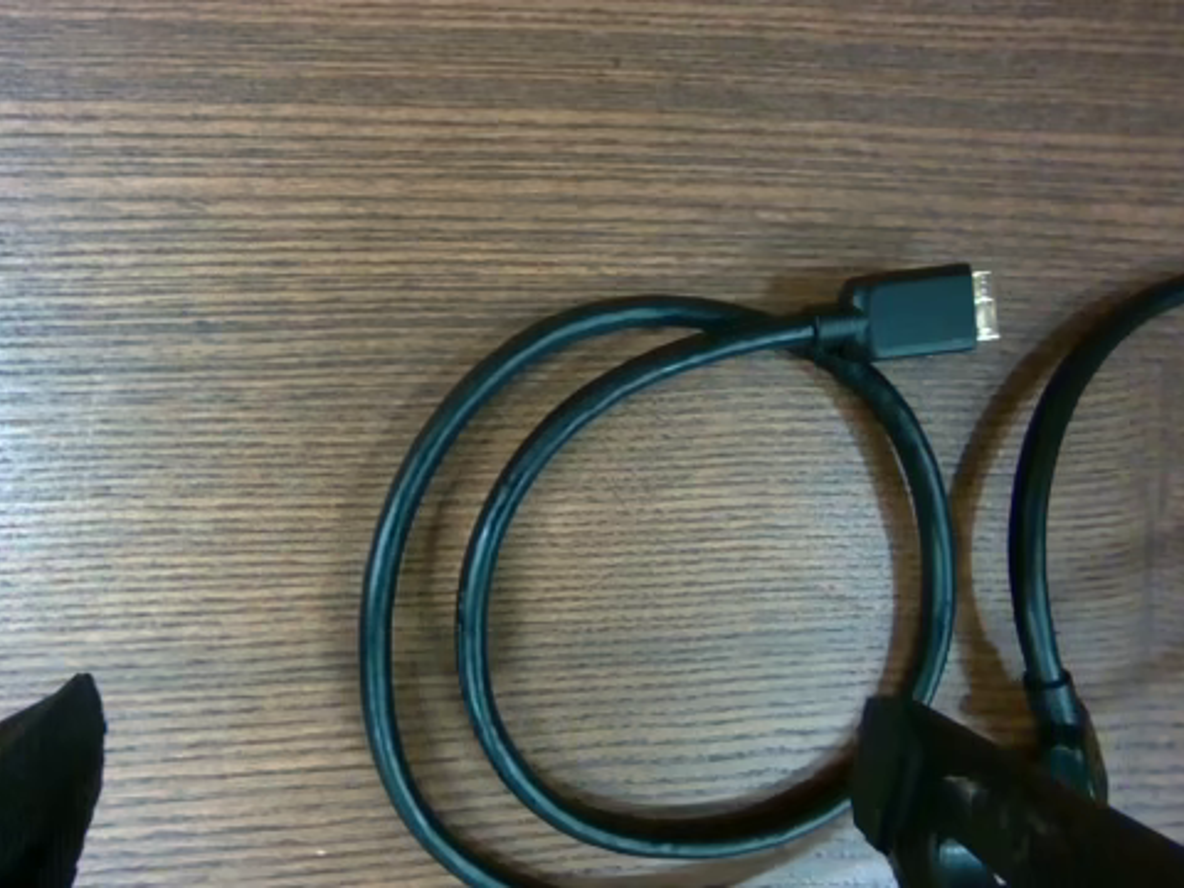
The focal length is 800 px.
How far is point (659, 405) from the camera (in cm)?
14.8
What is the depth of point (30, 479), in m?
0.136
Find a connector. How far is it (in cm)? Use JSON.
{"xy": [923, 307], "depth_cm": 13.9}
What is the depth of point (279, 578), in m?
0.141
